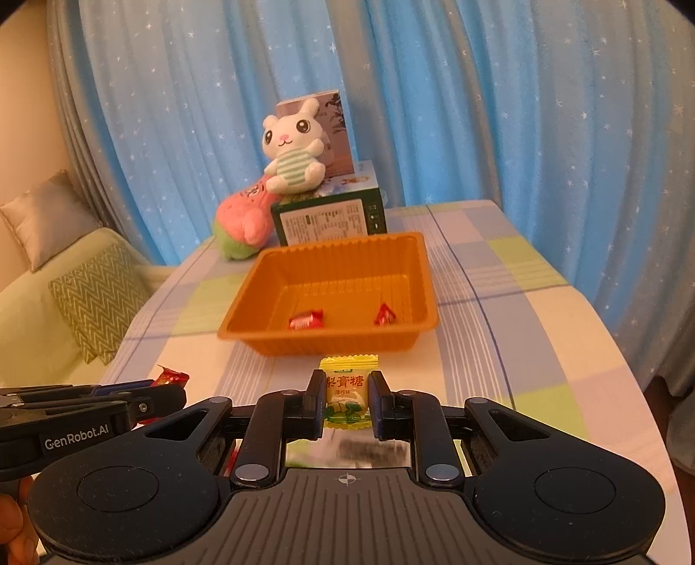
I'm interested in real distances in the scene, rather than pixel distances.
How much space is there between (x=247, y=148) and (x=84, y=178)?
3.381ft

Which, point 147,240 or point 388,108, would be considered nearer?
point 388,108

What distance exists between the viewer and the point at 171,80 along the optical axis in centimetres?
80.9

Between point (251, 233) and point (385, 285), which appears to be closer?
point (385, 285)

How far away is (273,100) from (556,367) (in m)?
0.932

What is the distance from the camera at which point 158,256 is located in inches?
54.72

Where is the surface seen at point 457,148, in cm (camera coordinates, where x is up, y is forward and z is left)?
(39.7, 75.2, -28.9)

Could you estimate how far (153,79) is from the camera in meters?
0.816

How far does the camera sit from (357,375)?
13.3 cm

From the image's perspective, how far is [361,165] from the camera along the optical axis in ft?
2.323

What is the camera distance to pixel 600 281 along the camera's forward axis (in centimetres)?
82.0

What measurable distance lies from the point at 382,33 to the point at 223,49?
1.557 ft

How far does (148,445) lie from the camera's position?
0.059m

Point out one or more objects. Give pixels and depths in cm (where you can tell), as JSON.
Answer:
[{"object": "orange plastic tray", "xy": [416, 278]}, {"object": "yellow candy packet", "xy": [348, 391], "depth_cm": 12.7}, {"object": "green box", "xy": [329, 219], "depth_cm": 57.7}, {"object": "white plush rabbit", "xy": [293, 150], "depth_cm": 54.6}]

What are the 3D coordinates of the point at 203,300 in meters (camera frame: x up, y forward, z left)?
(0.000, 0.591, 0.277)

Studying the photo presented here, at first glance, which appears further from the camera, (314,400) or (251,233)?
(251,233)

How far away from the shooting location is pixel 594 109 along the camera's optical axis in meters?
0.509

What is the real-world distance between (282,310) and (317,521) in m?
0.481
